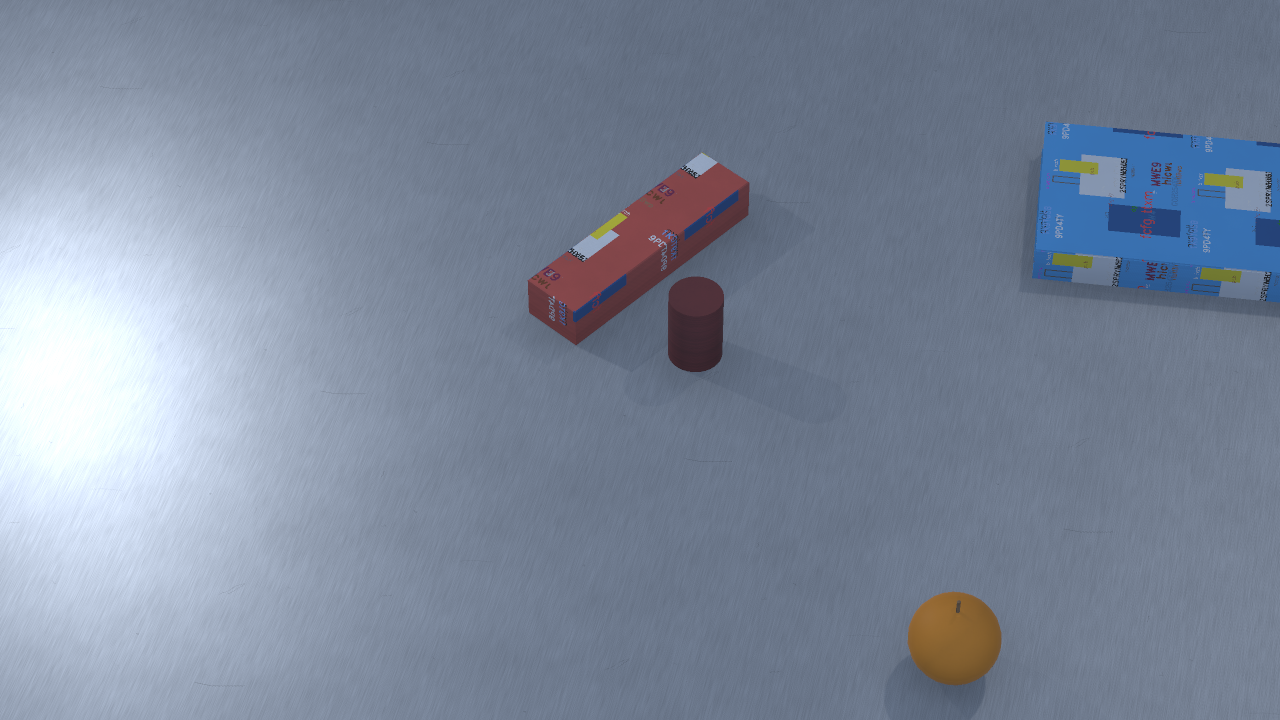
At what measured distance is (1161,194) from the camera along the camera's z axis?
230.3cm

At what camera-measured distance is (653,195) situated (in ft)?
7.53

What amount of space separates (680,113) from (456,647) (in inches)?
21.28

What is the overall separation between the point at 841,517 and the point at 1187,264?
1.106 ft

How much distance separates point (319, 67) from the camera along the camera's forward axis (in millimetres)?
2442

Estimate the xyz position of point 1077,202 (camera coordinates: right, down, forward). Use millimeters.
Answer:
(322, -116, 2297)

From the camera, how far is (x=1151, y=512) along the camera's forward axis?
6.993 ft

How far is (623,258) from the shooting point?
2.25m

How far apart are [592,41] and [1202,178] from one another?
1.617 feet

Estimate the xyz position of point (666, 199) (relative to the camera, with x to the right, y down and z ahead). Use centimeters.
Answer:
(1.9, -11.8, 229.1)

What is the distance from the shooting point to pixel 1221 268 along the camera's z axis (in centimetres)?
225.2

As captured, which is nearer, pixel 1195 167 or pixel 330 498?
pixel 330 498

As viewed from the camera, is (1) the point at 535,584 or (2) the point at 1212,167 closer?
(1) the point at 535,584

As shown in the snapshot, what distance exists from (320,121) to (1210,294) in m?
0.69

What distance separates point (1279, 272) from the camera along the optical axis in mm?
2248

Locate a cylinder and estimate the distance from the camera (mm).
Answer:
(695, 324), 2185 mm

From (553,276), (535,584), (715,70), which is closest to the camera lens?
(535,584)

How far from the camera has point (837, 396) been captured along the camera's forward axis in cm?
220.5
